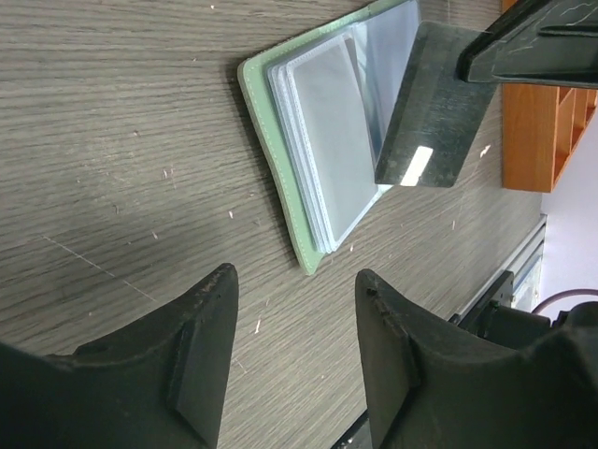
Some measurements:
Identify the one closer to the camera: the spot at [23, 280] or the spot at [373, 90].
spot at [23, 280]
Which one is closer up, the spot at [182, 132] or the spot at [215, 326]?
spot at [215, 326]
Of the spot at [389, 310] and the spot at [269, 263], which is a longer way from the camera?
spot at [269, 263]
How far away from the viewer does the spot at [589, 238] sit? Answer in centimetres. Number only.
63.3
Find the real distance, not the image one, between the spot at [215, 326] and the spot at [389, 310]. Answer in centimetres. Number only.
4.6
How far apart are the spot at [373, 90] and the spot at [23, 280] in real space, point to point? Answer in centimetres. Number only.
17.7
